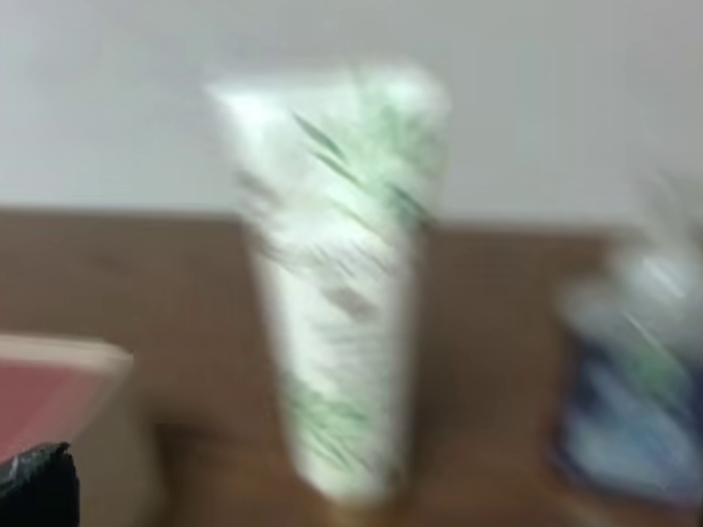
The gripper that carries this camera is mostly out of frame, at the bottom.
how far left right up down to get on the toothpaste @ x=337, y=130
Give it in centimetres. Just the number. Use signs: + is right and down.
[-1.7, -2.1]
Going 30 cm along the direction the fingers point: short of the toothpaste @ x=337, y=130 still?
no
